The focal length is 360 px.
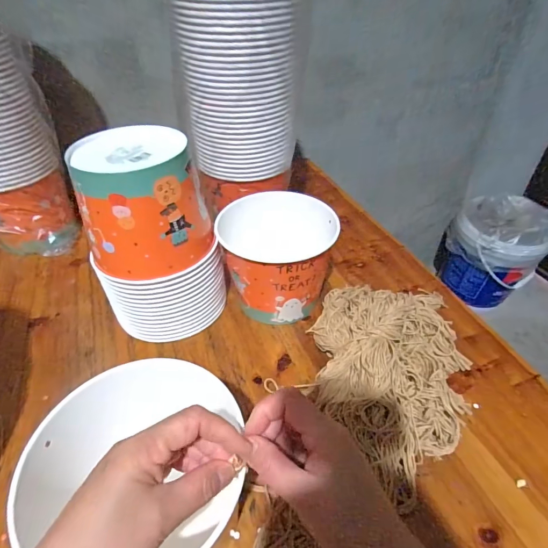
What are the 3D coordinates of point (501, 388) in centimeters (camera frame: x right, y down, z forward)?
(27.9, 14.0, 44.1)

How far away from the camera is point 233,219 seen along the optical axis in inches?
19.26

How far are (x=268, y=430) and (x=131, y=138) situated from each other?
14.43 inches

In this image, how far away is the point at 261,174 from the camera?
58.5 centimetres

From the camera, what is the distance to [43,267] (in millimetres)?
627

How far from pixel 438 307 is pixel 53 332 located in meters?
0.563

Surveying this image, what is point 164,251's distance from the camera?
423 millimetres

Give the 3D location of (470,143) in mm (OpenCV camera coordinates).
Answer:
(682, -453, 1250)

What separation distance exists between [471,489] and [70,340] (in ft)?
1.724

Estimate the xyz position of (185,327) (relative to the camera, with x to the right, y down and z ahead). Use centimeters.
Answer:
(-12.5, 7.6, 51.0)

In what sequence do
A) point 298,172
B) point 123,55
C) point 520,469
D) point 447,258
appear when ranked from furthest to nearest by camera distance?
point 447,258, point 298,172, point 123,55, point 520,469

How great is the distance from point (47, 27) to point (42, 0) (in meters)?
0.040

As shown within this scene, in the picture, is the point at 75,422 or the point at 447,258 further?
the point at 447,258

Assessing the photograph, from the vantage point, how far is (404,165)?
1.185 metres

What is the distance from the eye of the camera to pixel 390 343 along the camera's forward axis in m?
0.429

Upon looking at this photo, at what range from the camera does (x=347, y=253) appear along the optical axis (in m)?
0.650

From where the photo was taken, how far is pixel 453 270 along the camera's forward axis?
1358 mm

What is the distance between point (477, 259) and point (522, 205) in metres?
0.237

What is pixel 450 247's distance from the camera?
1367 mm

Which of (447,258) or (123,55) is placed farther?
(447,258)

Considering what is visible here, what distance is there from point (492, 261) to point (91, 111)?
4.117 feet

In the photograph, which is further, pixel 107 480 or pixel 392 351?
pixel 392 351

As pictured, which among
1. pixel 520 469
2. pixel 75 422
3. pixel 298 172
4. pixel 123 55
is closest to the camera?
pixel 75 422
